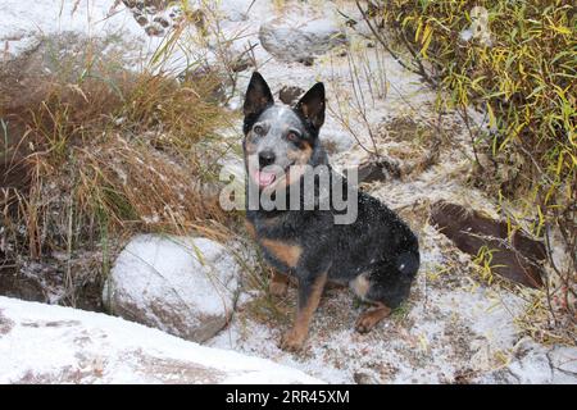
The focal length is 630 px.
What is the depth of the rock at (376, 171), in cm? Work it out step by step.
Endpoints: (357, 174), (400, 168)
Actual span ≈ 27.9 cm
Apparent span = sqrt((400 - 357)^2 + (174 - 168)^2) = 43 px
Distance from the camera = focal length * actual span / apparent span = 630 * 27.9 / 43 = 408.8 cm
